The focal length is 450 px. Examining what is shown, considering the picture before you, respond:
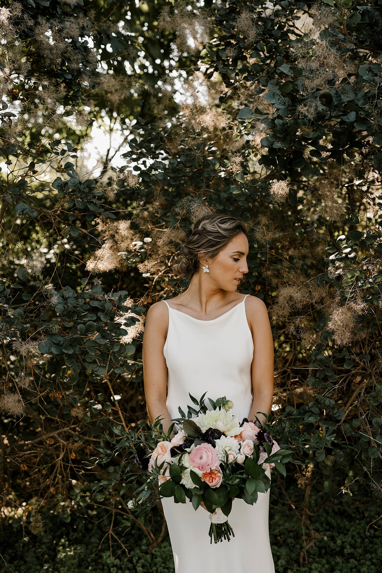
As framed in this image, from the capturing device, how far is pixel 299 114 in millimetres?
1723

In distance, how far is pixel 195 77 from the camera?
2.73 m

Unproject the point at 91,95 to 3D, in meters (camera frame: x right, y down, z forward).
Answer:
(-0.61, -1.17, 2.79)

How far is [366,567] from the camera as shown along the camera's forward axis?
2703 mm

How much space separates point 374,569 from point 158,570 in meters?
1.31

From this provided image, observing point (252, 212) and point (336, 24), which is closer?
point (336, 24)

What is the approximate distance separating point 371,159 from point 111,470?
86.4 inches

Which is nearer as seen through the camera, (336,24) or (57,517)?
(336,24)

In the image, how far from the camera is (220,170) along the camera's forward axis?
2473mm

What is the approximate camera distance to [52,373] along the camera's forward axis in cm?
302

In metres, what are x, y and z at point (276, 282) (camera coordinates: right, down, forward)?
(0.49, -0.02, 2.59)

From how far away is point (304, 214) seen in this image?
2434 millimetres

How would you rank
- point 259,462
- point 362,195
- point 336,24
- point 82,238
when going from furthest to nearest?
point 82,238
point 362,195
point 336,24
point 259,462

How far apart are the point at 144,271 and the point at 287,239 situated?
0.87 m

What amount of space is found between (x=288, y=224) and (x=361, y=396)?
107cm

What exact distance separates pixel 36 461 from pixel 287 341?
5.78ft

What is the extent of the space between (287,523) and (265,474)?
1570mm

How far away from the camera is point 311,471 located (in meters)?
2.74

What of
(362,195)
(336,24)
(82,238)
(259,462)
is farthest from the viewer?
(82,238)

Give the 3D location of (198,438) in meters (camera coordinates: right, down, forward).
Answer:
(0.02, 0.51, 1.54)

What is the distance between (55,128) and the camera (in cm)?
243

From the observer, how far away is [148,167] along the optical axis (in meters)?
2.54

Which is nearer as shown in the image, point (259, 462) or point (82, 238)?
point (259, 462)
